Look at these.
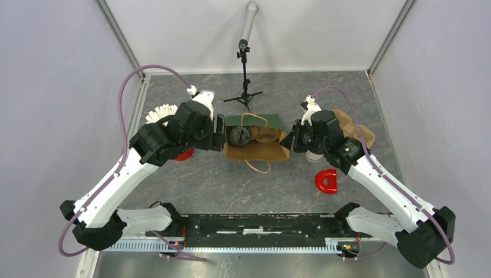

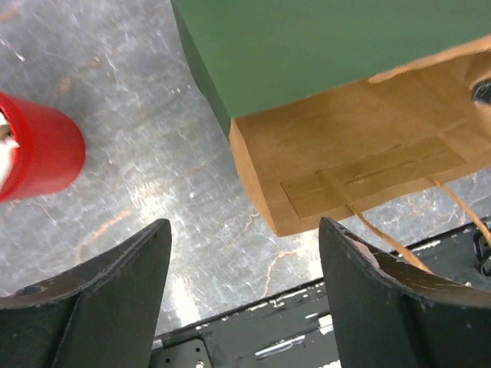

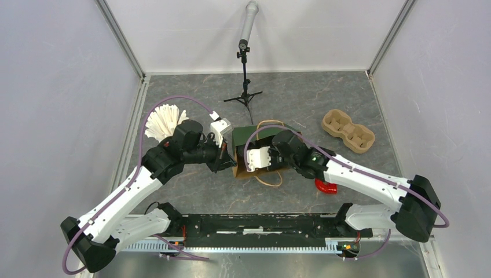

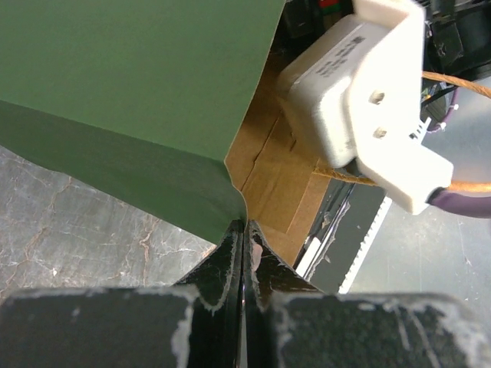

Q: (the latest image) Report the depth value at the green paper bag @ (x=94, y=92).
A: The green paper bag @ (x=94, y=92) appears at a camera distance of 12.5 cm.
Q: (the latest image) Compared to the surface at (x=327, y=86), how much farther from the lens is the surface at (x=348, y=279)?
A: Along the viewing axis, the surface at (x=348, y=279) lies beyond the surface at (x=327, y=86) by 31.5 cm.
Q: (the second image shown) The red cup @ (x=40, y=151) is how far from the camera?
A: In camera coordinates, the red cup @ (x=40, y=151) has a depth of 28.9 cm.
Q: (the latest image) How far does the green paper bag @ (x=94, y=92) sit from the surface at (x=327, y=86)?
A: The distance separating the surface at (x=327, y=86) and the green paper bag @ (x=94, y=92) is roughly 8.6 cm.
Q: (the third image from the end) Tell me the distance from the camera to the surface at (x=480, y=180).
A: The z-distance from the camera to the surface at (x=480, y=180) is 47.4 cm.
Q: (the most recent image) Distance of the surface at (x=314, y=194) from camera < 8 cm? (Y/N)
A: N
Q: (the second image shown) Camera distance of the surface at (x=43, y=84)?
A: The z-distance from the camera to the surface at (x=43, y=84) is 39.3 cm.
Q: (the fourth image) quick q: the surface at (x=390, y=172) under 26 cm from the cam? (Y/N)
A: Y
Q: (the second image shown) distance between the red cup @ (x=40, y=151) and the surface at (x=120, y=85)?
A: The surface at (x=120, y=85) lies at a distance from the red cup @ (x=40, y=151) of about 15.0 cm.
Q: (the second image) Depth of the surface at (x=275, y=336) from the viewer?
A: Seen from the camera, the surface at (x=275, y=336) lies at a depth of 44.4 cm.
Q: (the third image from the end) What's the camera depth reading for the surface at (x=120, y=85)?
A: From the lens, the surface at (x=120, y=85) is about 40.4 cm away.
